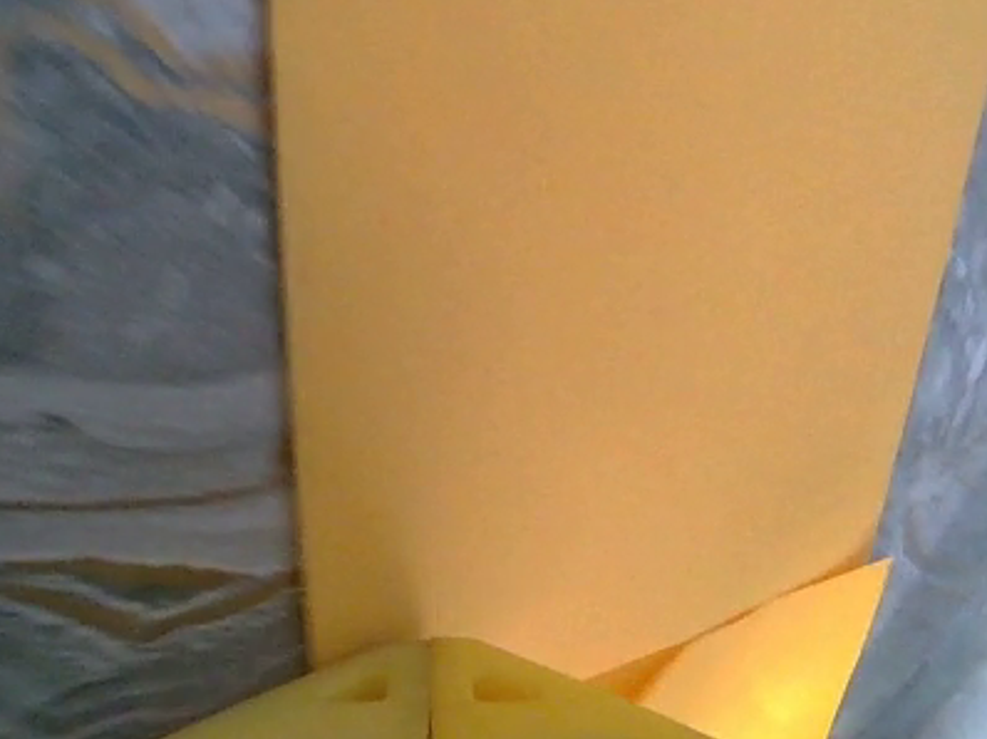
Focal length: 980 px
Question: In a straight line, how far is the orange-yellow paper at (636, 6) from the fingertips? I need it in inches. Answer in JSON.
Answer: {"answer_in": 2.6}

